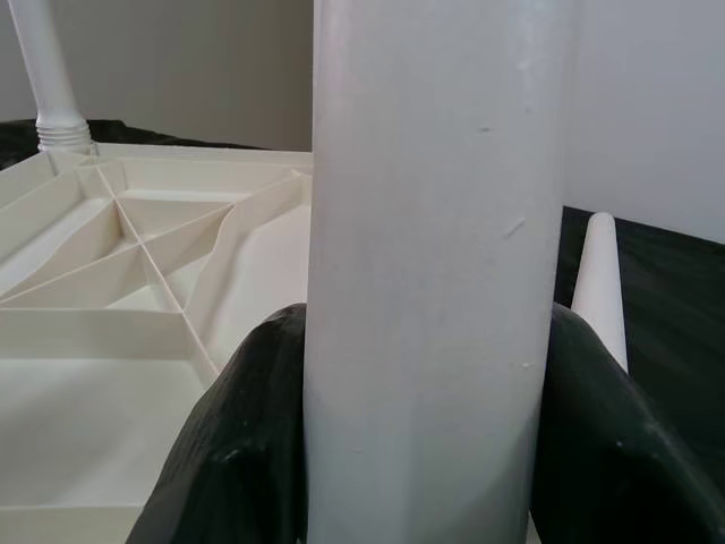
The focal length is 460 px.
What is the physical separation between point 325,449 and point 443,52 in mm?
53

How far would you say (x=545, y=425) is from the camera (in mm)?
64

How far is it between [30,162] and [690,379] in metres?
0.519

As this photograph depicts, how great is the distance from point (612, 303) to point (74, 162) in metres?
0.461

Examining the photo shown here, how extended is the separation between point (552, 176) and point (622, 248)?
397mm

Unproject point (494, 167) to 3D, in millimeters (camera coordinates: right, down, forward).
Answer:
(16, -12, 56)

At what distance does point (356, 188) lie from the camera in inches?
2.32

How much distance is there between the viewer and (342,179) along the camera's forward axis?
60mm

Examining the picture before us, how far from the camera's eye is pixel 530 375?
0.062 metres

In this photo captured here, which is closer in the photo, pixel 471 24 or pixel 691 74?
pixel 471 24

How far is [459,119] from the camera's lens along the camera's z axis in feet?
0.181

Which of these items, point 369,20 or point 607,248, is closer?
point 369,20

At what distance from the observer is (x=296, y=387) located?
0.065 m

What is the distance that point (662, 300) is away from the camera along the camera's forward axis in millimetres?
330

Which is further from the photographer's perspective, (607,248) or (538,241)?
(607,248)

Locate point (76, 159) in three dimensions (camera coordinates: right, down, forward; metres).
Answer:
(-0.269, -0.100, 0.428)

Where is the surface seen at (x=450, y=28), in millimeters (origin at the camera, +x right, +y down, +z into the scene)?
(10, -28, 54)

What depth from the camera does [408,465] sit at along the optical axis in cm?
5.9

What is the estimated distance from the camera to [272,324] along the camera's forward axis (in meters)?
0.076

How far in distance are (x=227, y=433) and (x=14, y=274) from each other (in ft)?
0.903
